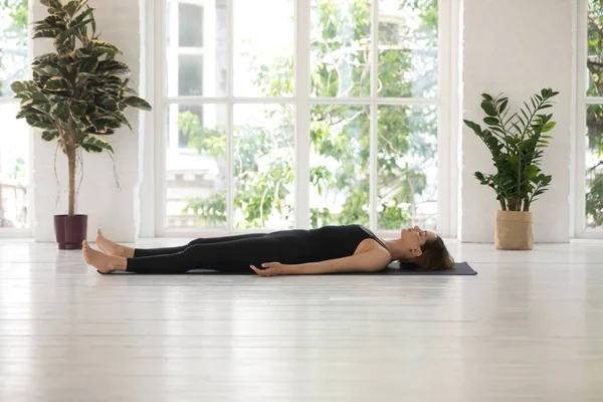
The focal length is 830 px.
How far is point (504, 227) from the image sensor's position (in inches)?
269

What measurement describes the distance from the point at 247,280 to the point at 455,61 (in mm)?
3958

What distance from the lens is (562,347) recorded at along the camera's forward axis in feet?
9.68

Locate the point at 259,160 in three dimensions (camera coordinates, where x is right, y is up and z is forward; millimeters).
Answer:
(-396, 386, 7867)

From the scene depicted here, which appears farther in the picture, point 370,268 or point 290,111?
point 290,111

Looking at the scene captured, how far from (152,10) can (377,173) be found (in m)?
2.61

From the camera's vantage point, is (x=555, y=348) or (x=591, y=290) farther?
(x=591, y=290)

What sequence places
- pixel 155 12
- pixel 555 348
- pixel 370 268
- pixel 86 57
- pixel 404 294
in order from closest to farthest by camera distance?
pixel 555 348, pixel 404 294, pixel 370 268, pixel 86 57, pixel 155 12

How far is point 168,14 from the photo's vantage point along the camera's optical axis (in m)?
7.86

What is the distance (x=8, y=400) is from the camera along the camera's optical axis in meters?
2.23

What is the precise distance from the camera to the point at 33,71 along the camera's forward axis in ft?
22.0

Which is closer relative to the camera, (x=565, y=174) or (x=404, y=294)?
(x=404, y=294)

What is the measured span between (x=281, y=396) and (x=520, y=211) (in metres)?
4.95

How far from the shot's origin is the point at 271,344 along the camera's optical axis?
2959 mm

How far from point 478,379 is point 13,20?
21.7ft

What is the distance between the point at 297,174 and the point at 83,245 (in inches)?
131

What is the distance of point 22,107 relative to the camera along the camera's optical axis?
6.58 meters

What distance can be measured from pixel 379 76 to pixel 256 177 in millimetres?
1501

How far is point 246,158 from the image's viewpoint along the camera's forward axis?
7867 millimetres

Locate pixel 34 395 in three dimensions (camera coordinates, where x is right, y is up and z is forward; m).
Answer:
(-0.74, -0.54, 2.29)

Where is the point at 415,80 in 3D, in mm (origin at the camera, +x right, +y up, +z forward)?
(1086, 1143, 7895)

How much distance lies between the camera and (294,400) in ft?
7.37

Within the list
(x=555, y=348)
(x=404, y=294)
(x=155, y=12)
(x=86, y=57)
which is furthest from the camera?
(x=155, y=12)
